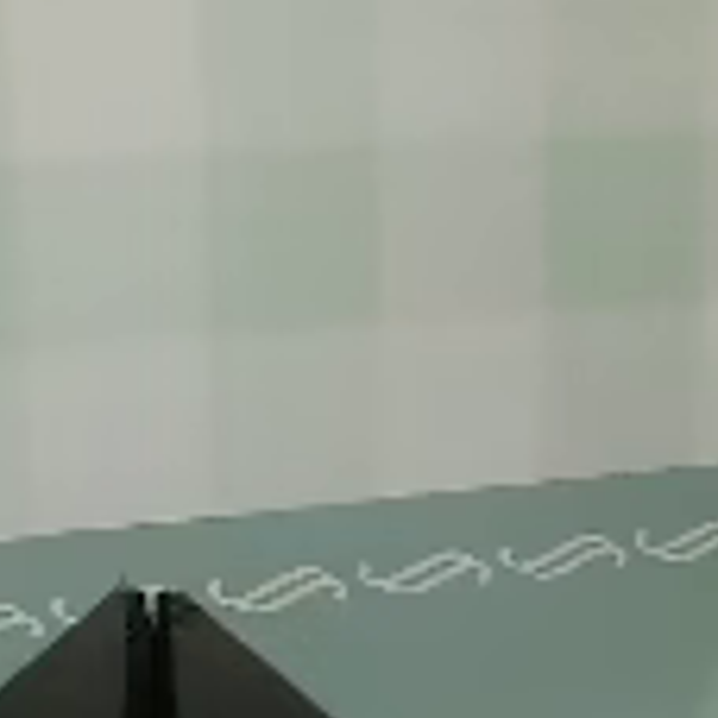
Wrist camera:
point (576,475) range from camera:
36 cm.
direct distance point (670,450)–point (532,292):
5 cm.
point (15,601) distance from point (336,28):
14 cm.
